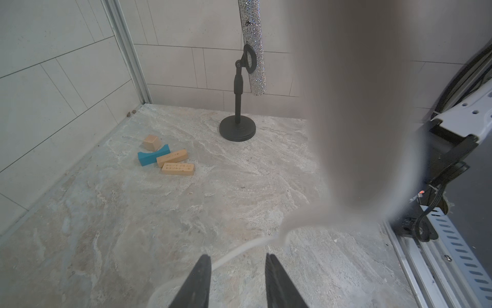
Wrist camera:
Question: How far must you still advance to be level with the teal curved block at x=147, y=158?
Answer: Approximately 321mm.

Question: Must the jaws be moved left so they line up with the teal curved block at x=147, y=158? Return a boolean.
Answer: True

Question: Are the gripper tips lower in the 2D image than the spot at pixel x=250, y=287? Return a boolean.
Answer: False.

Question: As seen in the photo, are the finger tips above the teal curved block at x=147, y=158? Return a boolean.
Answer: False.

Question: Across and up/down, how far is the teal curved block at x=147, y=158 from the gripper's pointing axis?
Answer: Left 226mm, down 99mm.

